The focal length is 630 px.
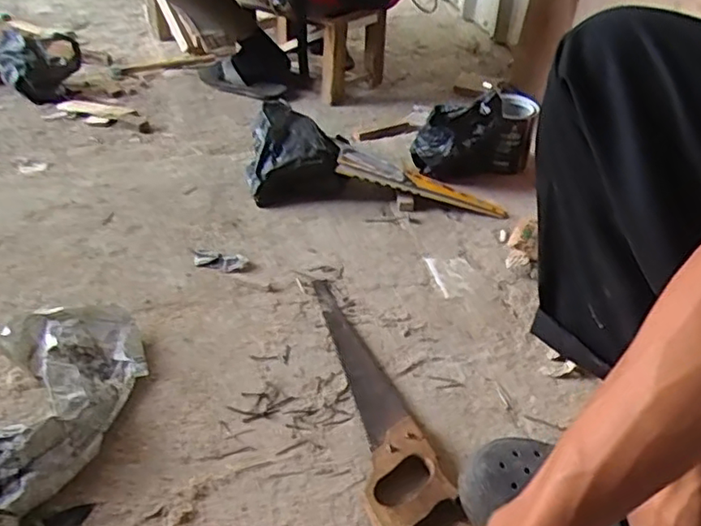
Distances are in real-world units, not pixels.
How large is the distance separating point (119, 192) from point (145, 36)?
96.0 centimetres

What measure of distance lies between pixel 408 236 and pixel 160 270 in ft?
1.314

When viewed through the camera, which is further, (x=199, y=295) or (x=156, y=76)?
(x=156, y=76)

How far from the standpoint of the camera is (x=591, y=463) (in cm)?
34.2

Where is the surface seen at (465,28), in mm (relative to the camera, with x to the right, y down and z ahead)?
(410, -838, 2224)

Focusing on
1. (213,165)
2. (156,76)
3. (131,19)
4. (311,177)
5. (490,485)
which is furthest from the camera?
(131,19)

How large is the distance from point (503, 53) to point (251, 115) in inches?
35.38

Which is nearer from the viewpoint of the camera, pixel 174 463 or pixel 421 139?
pixel 174 463

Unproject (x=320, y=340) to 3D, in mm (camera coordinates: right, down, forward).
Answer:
(-41, 105, 851)

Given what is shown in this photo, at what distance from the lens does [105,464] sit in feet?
2.273

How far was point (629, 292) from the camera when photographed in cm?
46.7

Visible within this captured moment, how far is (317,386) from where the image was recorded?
78.8 cm

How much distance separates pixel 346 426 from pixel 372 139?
783 millimetres

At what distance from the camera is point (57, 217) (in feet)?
3.433

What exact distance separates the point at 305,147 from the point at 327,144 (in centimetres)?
4.1

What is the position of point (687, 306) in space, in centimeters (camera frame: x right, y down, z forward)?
(18.8, 2.4, 34.2)

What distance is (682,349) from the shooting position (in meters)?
0.335

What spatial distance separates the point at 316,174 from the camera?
1089mm

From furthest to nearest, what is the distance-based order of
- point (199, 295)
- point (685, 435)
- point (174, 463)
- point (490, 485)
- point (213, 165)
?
point (213, 165) > point (199, 295) > point (174, 463) > point (490, 485) > point (685, 435)

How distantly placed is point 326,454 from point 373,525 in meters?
0.103

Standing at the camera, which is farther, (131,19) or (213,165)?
(131,19)

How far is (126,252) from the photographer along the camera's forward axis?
98.5 centimetres

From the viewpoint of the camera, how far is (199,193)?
3.659 ft
